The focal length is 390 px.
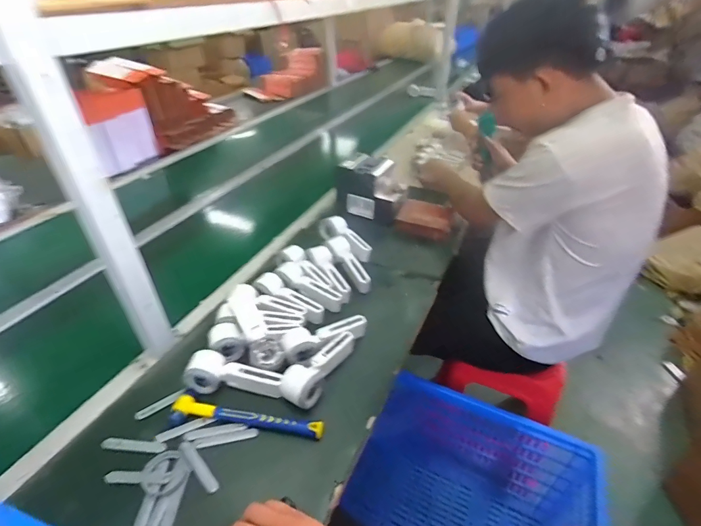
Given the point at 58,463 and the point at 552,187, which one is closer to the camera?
the point at 58,463

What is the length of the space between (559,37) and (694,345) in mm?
1554

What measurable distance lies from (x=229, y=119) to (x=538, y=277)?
1544mm

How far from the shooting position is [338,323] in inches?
29.37

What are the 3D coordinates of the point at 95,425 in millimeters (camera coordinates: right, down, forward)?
(-405, 258, 615)

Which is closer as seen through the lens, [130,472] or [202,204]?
[130,472]

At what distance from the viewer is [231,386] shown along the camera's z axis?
0.67 m

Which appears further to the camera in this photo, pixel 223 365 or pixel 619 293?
pixel 619 293

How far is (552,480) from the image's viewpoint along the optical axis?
39.64 inches

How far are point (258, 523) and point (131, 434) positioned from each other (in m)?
0.27

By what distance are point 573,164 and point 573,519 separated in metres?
0.91

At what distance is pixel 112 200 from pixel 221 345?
0.973 feet

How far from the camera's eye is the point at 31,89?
0.43 metres

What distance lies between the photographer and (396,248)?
112.9 centimetres

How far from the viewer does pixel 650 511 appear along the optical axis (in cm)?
109.4

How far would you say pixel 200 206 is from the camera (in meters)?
1.18

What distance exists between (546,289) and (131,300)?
0.85 metres

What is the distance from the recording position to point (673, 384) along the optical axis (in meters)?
1.53

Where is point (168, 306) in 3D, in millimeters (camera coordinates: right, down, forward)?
(-1085, 260, 2302)

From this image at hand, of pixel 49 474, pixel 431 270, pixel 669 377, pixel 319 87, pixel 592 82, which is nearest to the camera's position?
pixel 49 474

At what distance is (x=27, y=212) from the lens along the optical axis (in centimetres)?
110.5

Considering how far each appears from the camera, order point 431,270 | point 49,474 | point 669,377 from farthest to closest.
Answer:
point 669,377 → point 431,270 → point 49,474

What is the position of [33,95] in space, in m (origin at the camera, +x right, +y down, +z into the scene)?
(-0.359, -0.190, 0.439)
